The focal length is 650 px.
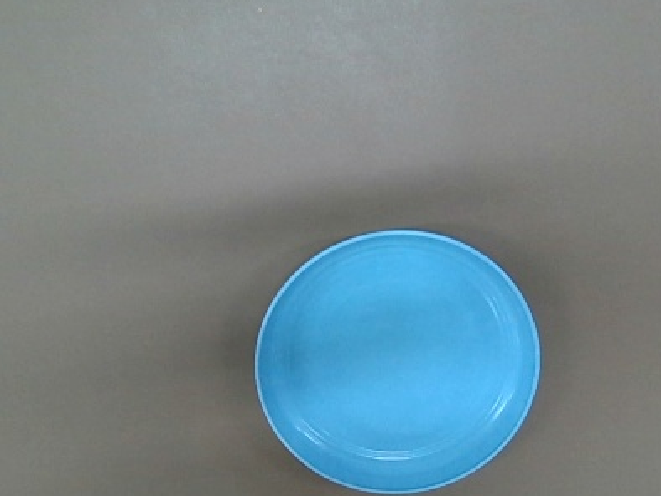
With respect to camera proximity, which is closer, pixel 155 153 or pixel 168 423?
pixel 155 153

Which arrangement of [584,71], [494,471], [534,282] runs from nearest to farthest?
[584,71]
[534,282]
[494,471]

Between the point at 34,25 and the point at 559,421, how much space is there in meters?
0.455

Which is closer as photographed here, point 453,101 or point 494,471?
point 453,101

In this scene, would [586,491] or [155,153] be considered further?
[586,491]

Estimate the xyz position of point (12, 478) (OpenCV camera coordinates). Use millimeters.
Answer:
(-241, 175, 488)

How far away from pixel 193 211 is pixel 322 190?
0.292ft

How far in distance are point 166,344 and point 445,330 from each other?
0.200 m

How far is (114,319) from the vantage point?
463 mm

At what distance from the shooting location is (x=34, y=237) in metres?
0.452

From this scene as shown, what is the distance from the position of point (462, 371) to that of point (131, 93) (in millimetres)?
296

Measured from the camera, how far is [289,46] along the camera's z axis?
1.402ft

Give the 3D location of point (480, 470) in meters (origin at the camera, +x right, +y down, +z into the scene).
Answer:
(0.116, 0.171, 0.487)

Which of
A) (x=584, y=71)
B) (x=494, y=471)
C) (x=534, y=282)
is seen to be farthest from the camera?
(x=494, y=471)

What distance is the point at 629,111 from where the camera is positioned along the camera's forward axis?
0.435m

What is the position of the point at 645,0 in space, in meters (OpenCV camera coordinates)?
(0.203, -0.160, 0.421)

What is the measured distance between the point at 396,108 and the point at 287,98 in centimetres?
7.2

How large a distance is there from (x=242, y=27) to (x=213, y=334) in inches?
8.18

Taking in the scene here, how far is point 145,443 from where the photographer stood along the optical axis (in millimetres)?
482

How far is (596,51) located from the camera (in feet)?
1.401

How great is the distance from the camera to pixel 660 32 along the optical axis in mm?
425

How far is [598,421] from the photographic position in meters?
0.479

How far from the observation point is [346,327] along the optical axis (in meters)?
0.459
